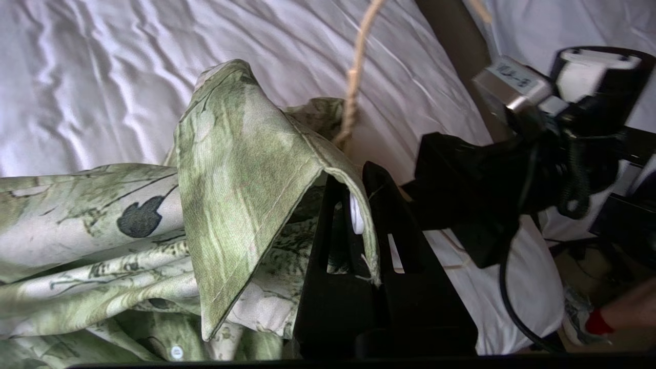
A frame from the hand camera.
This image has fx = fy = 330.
1. does the spot at pixel [439, 65] sit closer to the lens than the spot at pixel [114, 102] does
No.
2. Depth-wise, the bed near [103, 77] or the spot at pixel [483, 124]: which comes first?
The bed near [103, 77] is closest.
3. How far from the bed near [103, 77] is the spot at pixel [183, 81]? Roughly is fine.
Somewhere around 9 cm.
4. Which one is closer to the lens, the spot at pixel [539, 271] or the spot at pixel [183, 81], in this image?
The spot at pixel [183, 81] is in front.
5. I want to know how far the spot at pixel [539, 271] is from the spot at pixel [439, 65]. Roughly is fine.
About 39 cm.
6. So how far is the spot at pixel [369, 57] from the spot at pixel [36, 54]? Roughly is fine.
Around 44 cm, point to point.
7. How much more distant than the spot at pixel [36, 54] is the spot at pixel [369, 57]? Roughly is fine.
My estimate is 17 cm.
